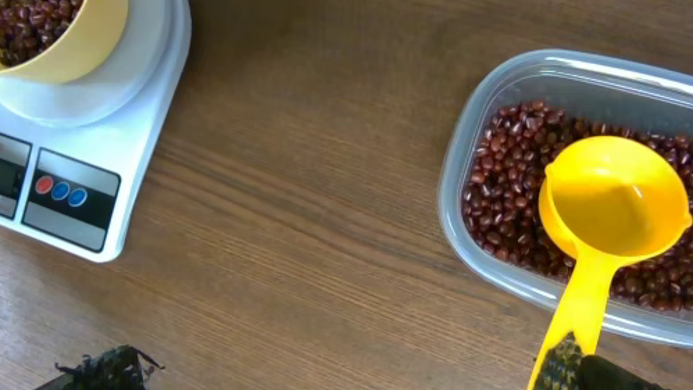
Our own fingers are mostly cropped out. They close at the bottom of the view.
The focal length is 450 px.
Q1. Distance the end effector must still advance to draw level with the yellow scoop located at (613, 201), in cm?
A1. approx. 14.3 cm

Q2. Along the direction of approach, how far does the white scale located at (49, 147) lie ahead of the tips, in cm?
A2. approx. 22.5 cm

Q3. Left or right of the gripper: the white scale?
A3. left

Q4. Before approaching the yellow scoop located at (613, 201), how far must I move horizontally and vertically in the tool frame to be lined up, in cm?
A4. right by 13.0 cm and down by 2.2 cm

